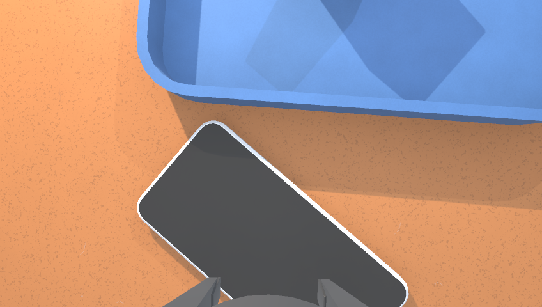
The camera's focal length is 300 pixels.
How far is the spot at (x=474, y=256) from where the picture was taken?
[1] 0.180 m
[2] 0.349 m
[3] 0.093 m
1

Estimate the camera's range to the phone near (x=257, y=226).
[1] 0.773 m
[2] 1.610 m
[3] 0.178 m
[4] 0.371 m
3

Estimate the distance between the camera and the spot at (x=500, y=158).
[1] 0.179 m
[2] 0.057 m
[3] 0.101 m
1

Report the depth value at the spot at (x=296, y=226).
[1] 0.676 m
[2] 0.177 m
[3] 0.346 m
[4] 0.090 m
2

